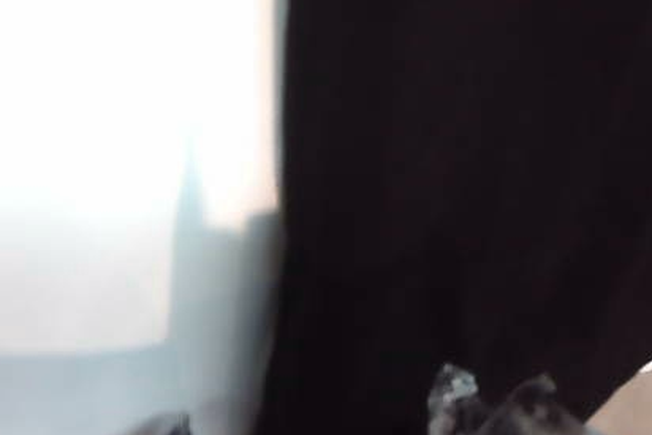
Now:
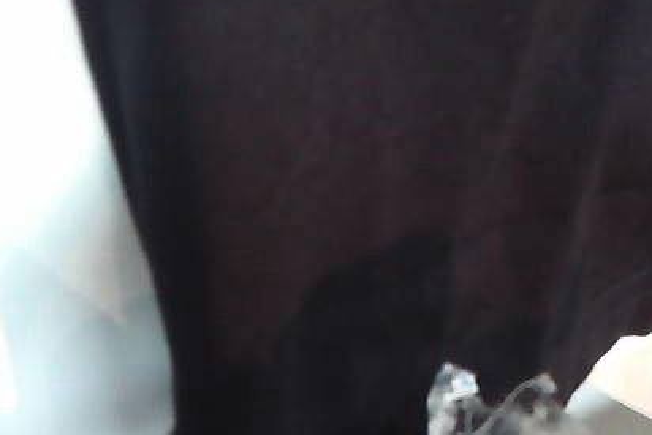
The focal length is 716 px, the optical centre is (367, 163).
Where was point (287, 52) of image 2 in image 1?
[436, 56]
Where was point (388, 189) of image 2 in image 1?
[495, 184]
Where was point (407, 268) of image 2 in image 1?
[500, 257]
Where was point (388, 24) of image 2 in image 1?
[513, 41]
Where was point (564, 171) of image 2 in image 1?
[633, 189]
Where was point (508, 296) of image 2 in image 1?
[576, 297]
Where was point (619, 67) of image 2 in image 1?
out of view
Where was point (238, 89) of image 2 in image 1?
[397, 82]
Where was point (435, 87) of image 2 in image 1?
[542, 100]
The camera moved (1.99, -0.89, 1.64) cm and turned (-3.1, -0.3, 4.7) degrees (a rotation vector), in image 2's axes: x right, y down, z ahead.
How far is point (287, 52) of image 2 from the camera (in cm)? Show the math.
Match in image 1: (436, 56)
Lens distortion: small
Corrected for the turn = (436, 56) rotated by (3.1, 0.3, -4.7) degrees = (430, 10)
Shift in x = 430 - 287 = 143 px
Pixels from centre = 430 - 367 = 63 px
Depth = (focal length * move right - pixels from centre * move ahead) / shift = (716 * 1.99 - 63 * 1.64) / 143 = (1424.84 - 103.32) / 143 = 1321.52 / 143 = 9.2 cm
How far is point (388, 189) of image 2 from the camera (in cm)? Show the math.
Match in image 1: (495, 184)
Lens distortion: small
Corrected for the turn = (495, 184) rotated by (3.1, 0.3, -4.7) degrees = (499, 135)
Shift in x = 499 - 388 = 111 px
Pixels from centre = 499 - 367 = 132 px
Depth = (focal length * move right - pixels from centre * move ahead) / shift = (716 * 1.99 - 132 * 1.64) / 111 = (1424.84 - 216.48) / 111 = 1208.36 / 111 = 10.9 cm
